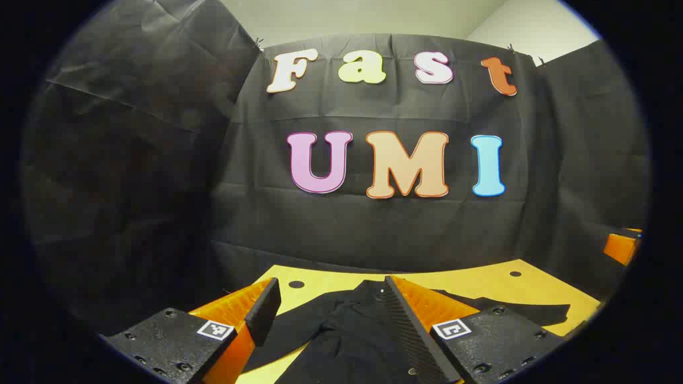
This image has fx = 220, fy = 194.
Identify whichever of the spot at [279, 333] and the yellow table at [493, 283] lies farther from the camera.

The yellow table at [493, 283].

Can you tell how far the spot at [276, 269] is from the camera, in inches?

About 27.6 in.

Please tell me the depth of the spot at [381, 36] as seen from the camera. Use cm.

About 81.1 cm.

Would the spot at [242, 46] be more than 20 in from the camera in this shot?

Yes.

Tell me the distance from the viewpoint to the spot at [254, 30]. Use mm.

About 907 mm.

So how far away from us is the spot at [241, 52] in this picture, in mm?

About 824 mm.

